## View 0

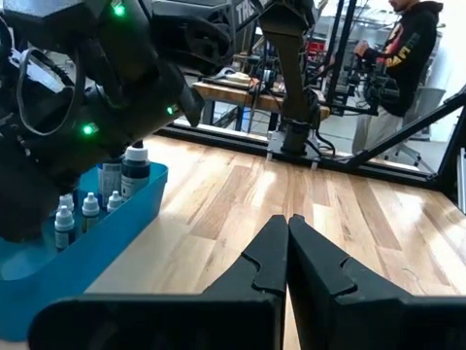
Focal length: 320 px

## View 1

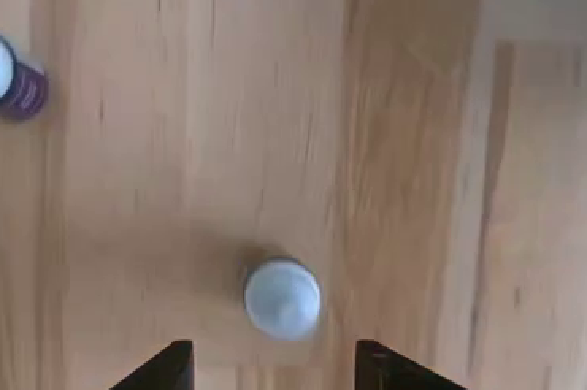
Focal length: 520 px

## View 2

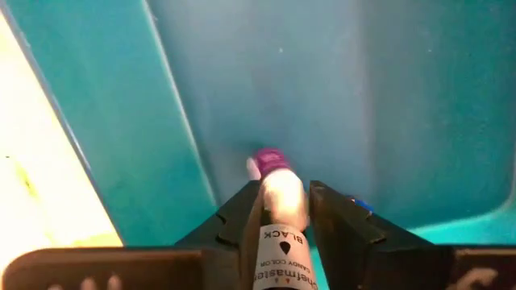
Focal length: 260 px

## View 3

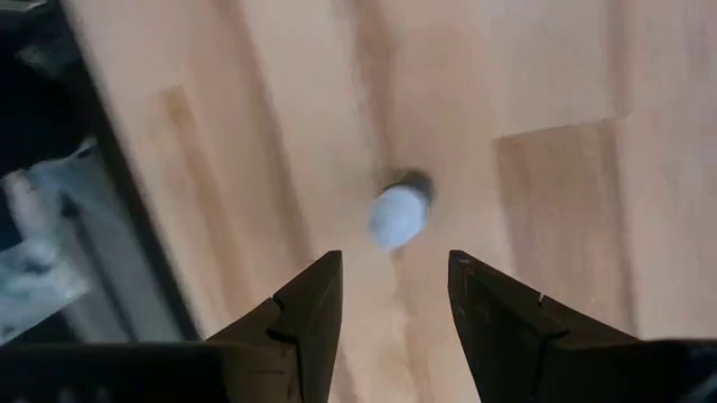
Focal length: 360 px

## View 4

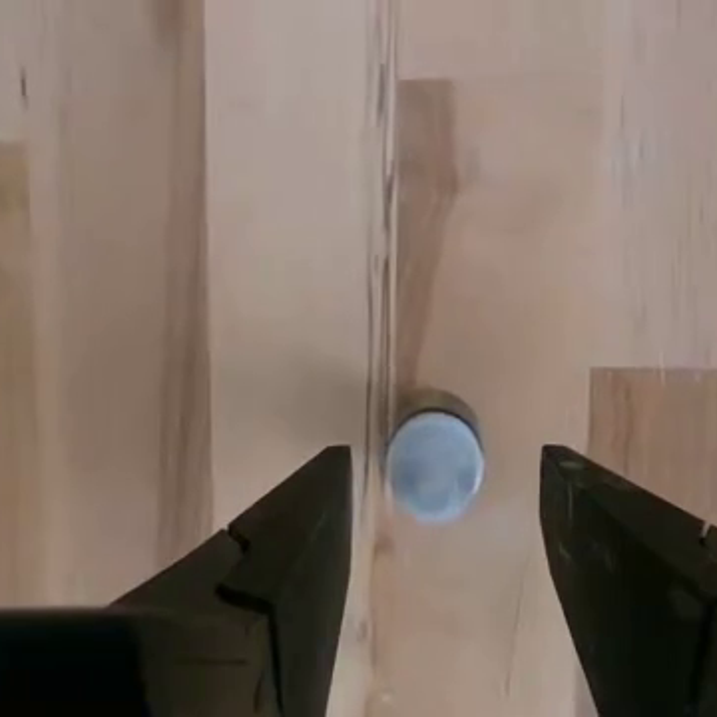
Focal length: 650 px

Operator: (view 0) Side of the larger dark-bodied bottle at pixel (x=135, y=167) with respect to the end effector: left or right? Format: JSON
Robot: {"result": "left"}
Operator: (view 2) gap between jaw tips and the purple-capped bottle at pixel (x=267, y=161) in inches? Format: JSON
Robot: {"result_in": 0.7}
